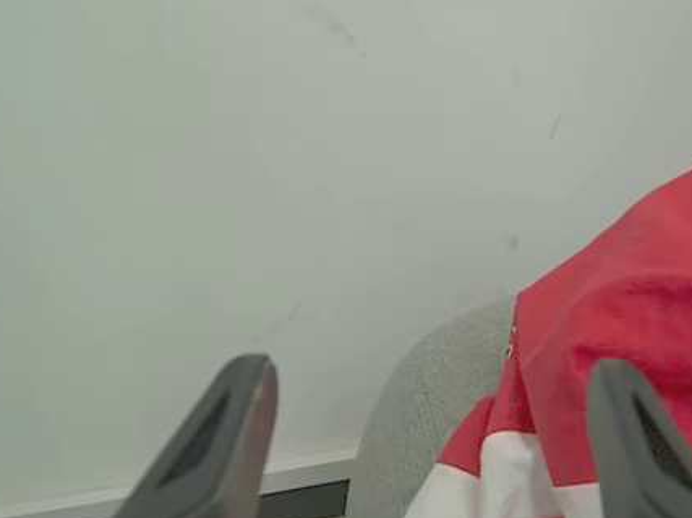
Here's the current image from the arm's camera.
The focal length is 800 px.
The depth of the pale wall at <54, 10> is 20.2 inches.
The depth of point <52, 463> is 25.5 inches.
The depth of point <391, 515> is 12.4 inches.
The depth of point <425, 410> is 13.1 inches.
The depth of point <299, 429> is 25.9 inches.
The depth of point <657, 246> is 9.0 inches.
